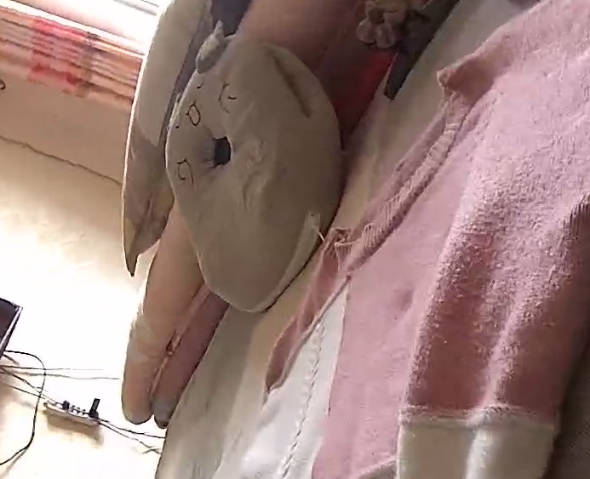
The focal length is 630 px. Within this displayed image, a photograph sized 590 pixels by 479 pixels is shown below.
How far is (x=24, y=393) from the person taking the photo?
212.3cm

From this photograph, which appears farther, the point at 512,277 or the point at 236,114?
the point at 236,114

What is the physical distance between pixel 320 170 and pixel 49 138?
259.4cm

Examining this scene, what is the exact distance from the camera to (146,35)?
2750 millimetres

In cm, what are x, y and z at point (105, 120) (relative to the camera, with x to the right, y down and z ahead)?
(-91.3, -59.8, 296.0)

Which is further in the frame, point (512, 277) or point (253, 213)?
point (253, 213)

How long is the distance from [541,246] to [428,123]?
0.29 metres

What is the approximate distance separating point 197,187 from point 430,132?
1.645 ft

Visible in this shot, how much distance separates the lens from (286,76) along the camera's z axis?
0.74m

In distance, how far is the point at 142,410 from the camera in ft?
5.34

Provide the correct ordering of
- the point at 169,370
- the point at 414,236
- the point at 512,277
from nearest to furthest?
the point at 512,277 → the point at 414,236 → the point at 169,370

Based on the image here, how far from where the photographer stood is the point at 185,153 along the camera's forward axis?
891mm

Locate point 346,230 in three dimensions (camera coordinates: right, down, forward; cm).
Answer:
(4.7, -0.9, 59.3)

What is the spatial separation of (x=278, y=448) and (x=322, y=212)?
28.1 centimetres

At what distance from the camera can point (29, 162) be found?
284.2 cm

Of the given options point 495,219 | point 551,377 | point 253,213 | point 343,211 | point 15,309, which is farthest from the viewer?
point 15,309

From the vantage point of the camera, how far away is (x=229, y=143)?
0.79 meters

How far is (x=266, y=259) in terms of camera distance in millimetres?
741

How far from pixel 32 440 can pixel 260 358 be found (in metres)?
1.66

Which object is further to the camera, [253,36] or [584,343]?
[253,36]

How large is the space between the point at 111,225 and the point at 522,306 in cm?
272.9

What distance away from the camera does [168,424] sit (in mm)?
1608

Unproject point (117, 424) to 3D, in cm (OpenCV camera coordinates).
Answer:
(-65.3, 63.8, 217.1)
